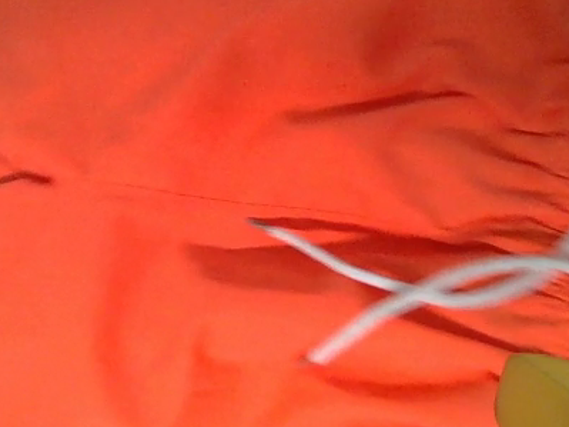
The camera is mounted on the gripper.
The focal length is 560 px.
<question>I want the depth gap: how far behind point (x=525, y=159) is point (x=109, y=274)? No need to be exact.</question>
<answer>52 mm</answer>
<question>How far into the scene is the cloth at pixel (x=234, y=80), counting from the camera? No need to be exact.</question>
<answer>292 mm</answer>
<question>How distant is point (x=109, y=274) from the cloth at pixel (x=234, y=80)? No need to be exact.</question>
<answer>122 mm</answer>
<question>How far back from the lens is point (x=438, y=374)? No need to be exact.</question>
<answer>236 mm</answer>
<question>What's the as-the-crow-flies distance from point (x=365, y=216) to point (x=525, y=159)? No need to be exact.</question>
<answer>68 mm</answer>
<question>Report the depth value at point (x=365, y=216). No need to be exact.</question>
<answer>255 mm</answer>
